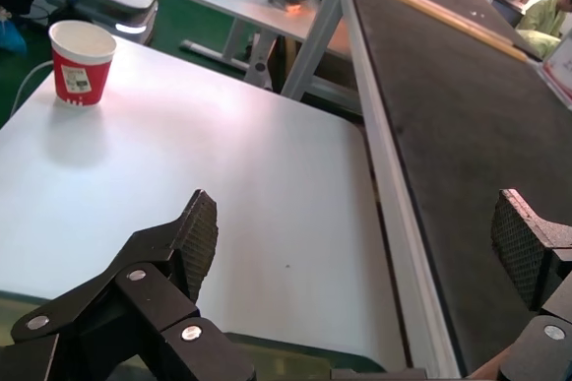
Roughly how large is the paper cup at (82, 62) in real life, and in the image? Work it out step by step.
Actual span ≈ 12.0 cm
Opposite edges: (82, 22), (82, 105)
Apparent span = 105 − 22 = 83 px
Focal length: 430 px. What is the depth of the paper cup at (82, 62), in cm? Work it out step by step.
Distance from the camera = focal length × actual span / apparent span = 430 × 12.0 / 83 = 62.2 cm
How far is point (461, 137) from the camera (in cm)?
57.6
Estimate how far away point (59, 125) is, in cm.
60.3
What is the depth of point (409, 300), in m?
0.36
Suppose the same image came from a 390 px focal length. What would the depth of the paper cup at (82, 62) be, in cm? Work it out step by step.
Distance from the camera = focal length × actual span / apparent span = 390 × 12.0 / 83 = 56.4 cm
